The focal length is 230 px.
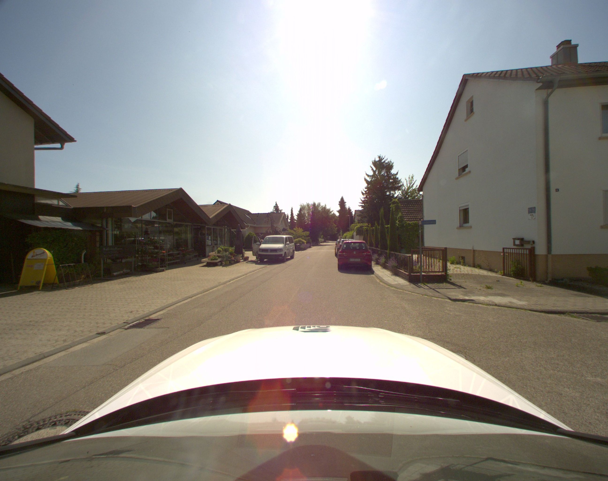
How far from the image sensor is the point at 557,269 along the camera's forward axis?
7.51 meters

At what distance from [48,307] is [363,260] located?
10.8 meters

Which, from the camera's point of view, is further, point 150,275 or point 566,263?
point 150,275

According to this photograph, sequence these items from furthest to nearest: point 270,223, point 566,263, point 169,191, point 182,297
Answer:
point 270,223 > point 169,191 > point 566,263 > point 182,297

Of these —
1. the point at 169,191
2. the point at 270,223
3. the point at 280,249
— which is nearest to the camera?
the point at 169,191

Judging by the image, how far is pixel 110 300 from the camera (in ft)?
21.2

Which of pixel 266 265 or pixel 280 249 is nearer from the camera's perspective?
pixel 266 265

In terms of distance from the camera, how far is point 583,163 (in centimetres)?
739

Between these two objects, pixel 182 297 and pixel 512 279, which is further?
pixel 512 279

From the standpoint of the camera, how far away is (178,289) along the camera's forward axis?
7.70 meters

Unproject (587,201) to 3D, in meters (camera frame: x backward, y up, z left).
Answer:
(-7.40, 1.21, -9.09)

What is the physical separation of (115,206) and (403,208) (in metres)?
23.0

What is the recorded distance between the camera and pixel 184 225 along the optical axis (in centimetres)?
1700

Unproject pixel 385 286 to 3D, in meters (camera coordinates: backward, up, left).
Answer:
(-7.69, -1.58, -2.60)

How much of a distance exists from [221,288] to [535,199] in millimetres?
11094

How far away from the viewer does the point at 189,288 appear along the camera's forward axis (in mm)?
8074

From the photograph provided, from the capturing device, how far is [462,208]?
39.6ft

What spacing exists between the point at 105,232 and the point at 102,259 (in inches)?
51.1

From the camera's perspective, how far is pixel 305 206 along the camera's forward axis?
60310mm

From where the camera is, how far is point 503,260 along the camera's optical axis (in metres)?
8.95

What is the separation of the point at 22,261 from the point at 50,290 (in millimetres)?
3335

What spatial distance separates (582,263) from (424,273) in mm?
4621

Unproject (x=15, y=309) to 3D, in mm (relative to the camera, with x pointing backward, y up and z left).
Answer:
(-5738, -1741, 7386)
